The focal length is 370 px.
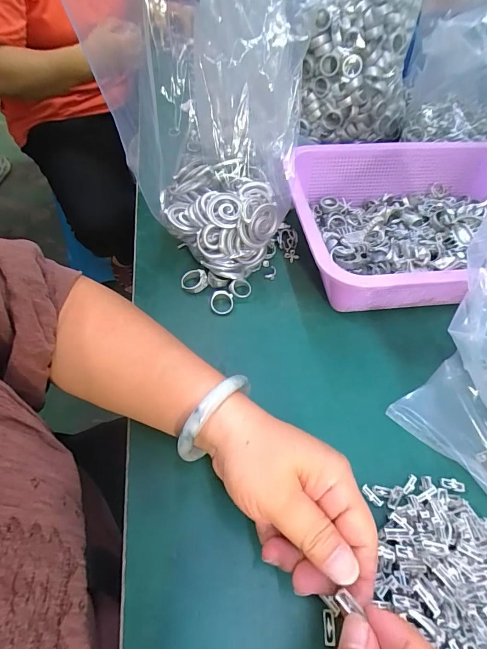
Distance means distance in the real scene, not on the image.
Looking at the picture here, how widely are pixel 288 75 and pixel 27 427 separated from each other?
0.34m

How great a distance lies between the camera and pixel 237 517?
10.50 inches

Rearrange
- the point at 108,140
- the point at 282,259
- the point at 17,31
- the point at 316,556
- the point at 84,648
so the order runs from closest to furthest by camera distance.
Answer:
the point at 316,556 → the point at 84,648 → the point at 282,259 → the point at 17,31 → the point at 108,140

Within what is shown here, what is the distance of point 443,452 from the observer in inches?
11.93

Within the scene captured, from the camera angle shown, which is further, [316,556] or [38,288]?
[38,288]

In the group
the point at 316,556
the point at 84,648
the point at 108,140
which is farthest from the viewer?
the point at 108,140

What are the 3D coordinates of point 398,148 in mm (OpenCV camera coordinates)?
(188, -216, 433)

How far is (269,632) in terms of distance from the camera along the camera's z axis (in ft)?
0.78

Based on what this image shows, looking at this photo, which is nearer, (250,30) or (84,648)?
(84,648)

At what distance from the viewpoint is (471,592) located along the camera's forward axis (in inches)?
9.34

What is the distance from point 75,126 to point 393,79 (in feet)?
2.19

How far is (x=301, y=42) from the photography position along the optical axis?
28.9 centimetres

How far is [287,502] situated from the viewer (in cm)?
20.2

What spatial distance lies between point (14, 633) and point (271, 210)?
339mm

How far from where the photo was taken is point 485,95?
50.1 centimetres

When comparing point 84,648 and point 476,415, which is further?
point 476,415

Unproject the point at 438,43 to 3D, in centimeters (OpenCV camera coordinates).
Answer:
(23.3, -33.7, 41.8)

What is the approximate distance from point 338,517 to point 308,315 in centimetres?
20.4

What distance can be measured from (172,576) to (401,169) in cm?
47.6

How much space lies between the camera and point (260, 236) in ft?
1.19

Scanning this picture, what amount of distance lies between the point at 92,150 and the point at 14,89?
0.535 ft

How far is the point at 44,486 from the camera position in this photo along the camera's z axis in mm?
225

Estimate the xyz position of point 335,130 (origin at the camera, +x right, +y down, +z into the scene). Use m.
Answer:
(0.132, -0.281, 0.510)
